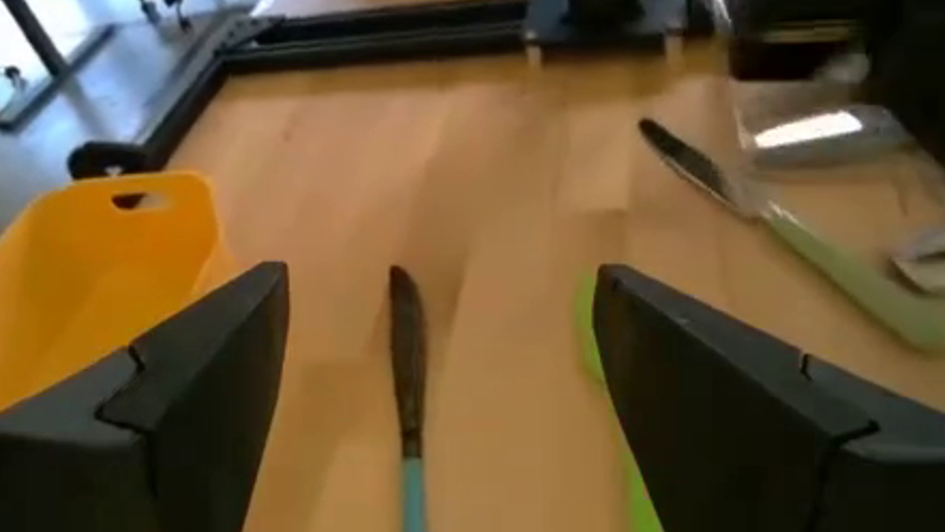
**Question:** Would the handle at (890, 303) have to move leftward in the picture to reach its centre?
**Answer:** Yes.

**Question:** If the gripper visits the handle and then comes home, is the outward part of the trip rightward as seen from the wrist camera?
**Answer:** Yes.

